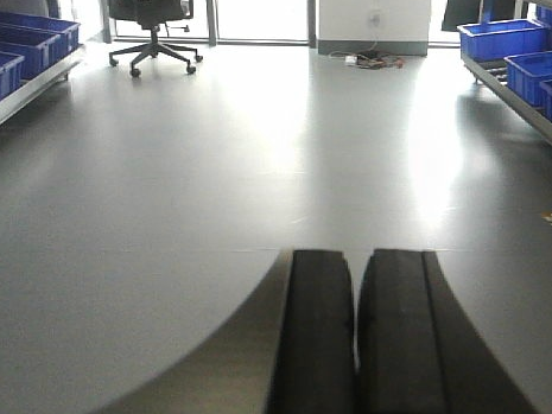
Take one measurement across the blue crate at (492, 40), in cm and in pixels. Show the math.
True size ~ 50.4 cm
Edge pixels: (461, 43), (546, 35)
Apparent size = sqrt((546 - 461)**2 + (43 - 35)**2) = 85 px
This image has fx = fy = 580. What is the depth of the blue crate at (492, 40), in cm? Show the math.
Distance from the camera = focal length * true size / apparent size = 580 * 50.4 / 85 = 343.9 cm
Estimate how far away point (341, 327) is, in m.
0.091
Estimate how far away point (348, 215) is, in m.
2.164
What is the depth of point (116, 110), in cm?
327.2
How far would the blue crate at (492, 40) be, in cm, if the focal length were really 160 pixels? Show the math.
Distance from the camera = focal length * true size / apparent size = 160 * 50.4 / 85 = 94.9 cm
